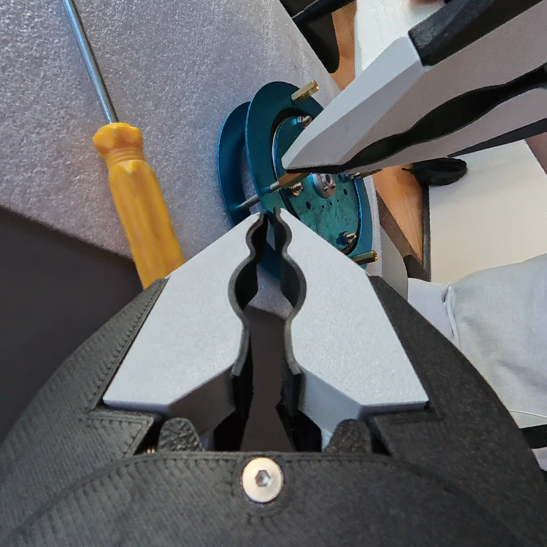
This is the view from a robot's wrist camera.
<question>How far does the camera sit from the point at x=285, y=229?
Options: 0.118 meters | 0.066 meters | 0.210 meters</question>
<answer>0.118 meters</answer>
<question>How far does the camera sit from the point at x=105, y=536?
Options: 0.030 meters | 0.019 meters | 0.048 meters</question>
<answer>0.048 meters</answer>
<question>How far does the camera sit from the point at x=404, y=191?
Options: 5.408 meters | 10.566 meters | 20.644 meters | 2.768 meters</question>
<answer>2.768 meters</answer>
